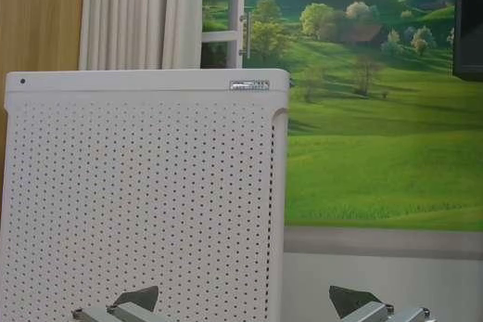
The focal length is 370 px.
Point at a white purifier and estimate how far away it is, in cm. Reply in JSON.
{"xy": [145, 175], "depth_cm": 67.7}
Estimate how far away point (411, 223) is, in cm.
110.9
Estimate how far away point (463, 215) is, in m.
1.09
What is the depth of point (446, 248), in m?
1.09
